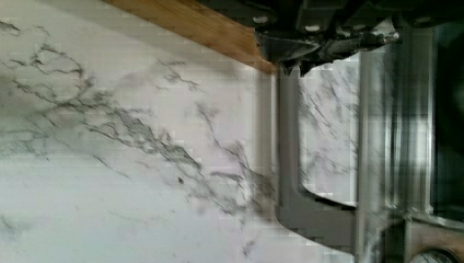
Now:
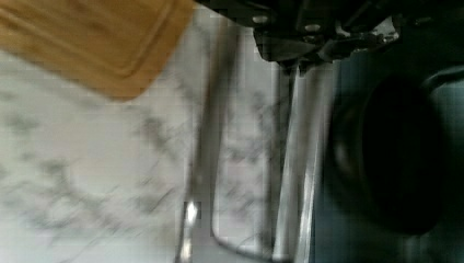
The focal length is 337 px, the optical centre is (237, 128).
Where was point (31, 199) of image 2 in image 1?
[222, 183]
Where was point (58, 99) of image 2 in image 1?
[231, 81]
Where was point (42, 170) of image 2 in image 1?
[227, 154]
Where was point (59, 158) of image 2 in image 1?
[238, 140]
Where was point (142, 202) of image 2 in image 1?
hidden
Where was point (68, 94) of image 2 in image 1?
[237, 75]
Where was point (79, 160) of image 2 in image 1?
[252, 139]
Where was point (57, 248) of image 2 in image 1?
[245, 222]
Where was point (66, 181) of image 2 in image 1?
[245, 160]
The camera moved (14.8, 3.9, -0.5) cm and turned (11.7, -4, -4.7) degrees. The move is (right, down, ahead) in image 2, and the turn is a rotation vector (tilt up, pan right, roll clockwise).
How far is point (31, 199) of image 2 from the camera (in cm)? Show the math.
Match in image 1: (222, 183)
Lens distortion: small
With the camera's turn undone = (222, 183) rotated by (-11.7, 4, 4.7) degrees = (238, 256)
Shift in x = 238 - 31 = 207 px
Pixels from centre = 238 - 237 = 1 px
Depth = (focal length · move right - pixels from centre · move ahead) / shift = (337 · 14.8 - 1 · (-0.5)) / 207 = (4987.6 - (-0.5)) / 207 = 4988.1 / 207 = 24.1 cm
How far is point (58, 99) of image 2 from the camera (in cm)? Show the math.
Match in image 1: (231, 81)
Lens distortion: small
With the camera's turn undone = (231, 81) rotated by (-11.7, 4, 4.7) degrees = (256, 151)
Shift in x = 256 - 58 = 198 px
Pixels from centre = 256 - 237 = 19 px
Depth = (focal length · move right - pixels from centre · move ahead) / shift = (337 · 14.8 - 19 · (-0.5)) / 198 = (4987.6 - (-9.5)) / 198 = 4997.1 / 198 = 25.2 cm
